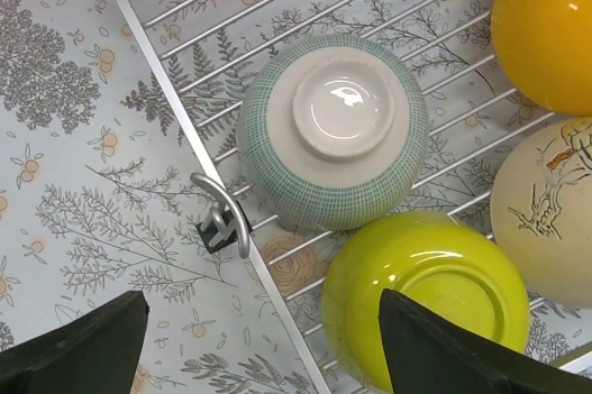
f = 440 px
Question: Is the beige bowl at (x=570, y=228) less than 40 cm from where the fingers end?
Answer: Yes.

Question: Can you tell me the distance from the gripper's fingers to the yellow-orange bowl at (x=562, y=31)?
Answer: 20.8 cm.

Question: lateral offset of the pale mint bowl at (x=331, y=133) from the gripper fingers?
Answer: Right by 3.2 cm.

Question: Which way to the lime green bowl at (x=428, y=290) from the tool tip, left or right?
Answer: Right.

